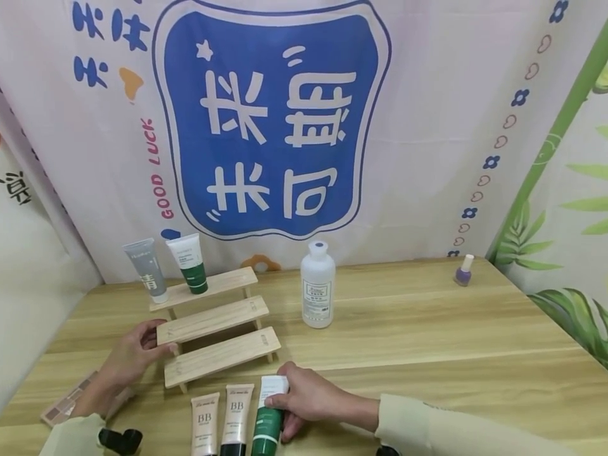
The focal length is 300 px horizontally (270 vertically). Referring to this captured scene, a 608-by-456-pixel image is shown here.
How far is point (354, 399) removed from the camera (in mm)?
409

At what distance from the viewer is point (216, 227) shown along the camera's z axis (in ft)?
2.165

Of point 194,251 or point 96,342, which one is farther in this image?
point 96,342

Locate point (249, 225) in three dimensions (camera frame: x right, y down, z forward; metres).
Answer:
(-0.123, -0.006, 0.679)

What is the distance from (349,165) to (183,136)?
0.333 meters

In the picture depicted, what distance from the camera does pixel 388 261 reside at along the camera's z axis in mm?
816

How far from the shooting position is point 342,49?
1.564 feet

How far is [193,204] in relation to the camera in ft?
2.053

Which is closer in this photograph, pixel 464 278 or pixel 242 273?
pixel 242 273

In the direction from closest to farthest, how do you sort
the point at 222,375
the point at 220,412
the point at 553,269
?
1. the point at 220,412
2. the point at 222,375
3. the point at 553,269

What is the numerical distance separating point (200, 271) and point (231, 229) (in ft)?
0.556

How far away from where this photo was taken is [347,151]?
623 mm

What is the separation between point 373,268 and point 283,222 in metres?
0.274

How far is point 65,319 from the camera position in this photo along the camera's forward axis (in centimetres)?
63.7

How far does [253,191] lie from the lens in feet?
2.080

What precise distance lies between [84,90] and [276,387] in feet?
2.097

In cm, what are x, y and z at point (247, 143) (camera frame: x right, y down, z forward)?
(-10.9, -17.9, 57.6)

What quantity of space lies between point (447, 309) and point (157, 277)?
0.579 m

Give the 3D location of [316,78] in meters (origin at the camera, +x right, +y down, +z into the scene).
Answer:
(0.019, -0.262, 0.484)

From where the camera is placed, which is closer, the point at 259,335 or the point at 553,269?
the point at 259,335

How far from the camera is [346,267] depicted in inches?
31.49

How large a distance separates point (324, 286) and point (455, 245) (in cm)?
43.4

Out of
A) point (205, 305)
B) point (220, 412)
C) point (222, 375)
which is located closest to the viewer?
point (220, 412)
